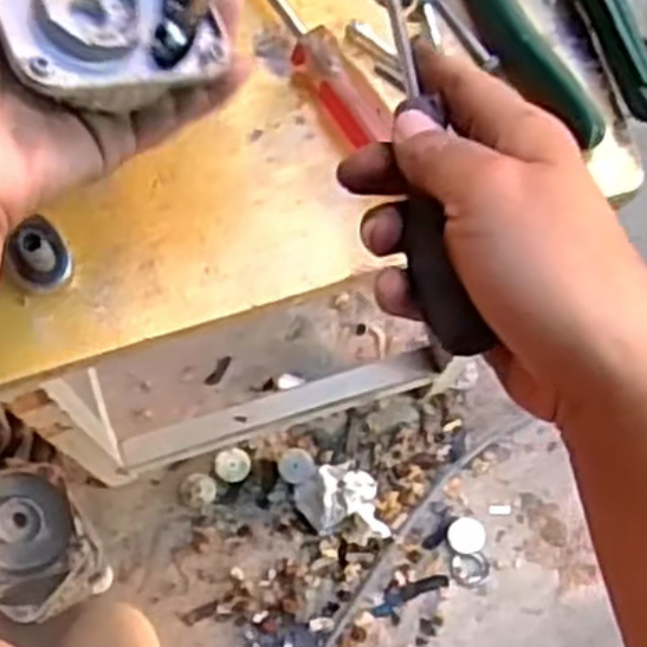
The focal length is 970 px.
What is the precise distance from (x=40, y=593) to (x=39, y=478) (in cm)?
9.0

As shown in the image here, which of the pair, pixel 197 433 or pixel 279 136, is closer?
pixel 279 136

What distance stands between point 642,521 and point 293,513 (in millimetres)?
547

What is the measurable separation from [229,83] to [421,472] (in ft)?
1.736

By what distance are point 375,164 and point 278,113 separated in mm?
118

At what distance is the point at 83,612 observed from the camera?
79.3 centimetres

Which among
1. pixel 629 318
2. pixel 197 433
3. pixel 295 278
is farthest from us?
pixel 197 433

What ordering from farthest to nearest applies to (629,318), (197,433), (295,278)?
(197,433) → (295,278) → (629,318)

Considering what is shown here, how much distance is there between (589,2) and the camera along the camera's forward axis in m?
0.463

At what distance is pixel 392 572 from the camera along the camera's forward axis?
0.811m

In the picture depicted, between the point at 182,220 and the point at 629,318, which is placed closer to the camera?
the point at 629,318

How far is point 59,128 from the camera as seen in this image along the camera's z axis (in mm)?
363

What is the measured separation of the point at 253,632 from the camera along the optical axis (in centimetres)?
79.0

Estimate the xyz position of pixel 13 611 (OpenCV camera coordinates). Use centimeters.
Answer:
(-23.2, 21.4, 69.1)

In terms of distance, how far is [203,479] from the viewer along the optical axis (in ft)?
2.695

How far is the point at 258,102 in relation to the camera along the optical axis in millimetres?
457

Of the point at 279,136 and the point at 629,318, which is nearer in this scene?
the point at 629,318

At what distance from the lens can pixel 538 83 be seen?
1.485 ft

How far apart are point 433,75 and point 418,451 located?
53.0cm

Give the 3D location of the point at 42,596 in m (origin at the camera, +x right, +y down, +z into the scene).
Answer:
(-0.213, 0.205, 0.702)

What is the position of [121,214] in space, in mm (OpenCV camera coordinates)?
(-90, -47, 439)

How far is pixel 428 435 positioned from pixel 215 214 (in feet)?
1.518

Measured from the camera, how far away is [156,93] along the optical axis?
36.6 centimetres
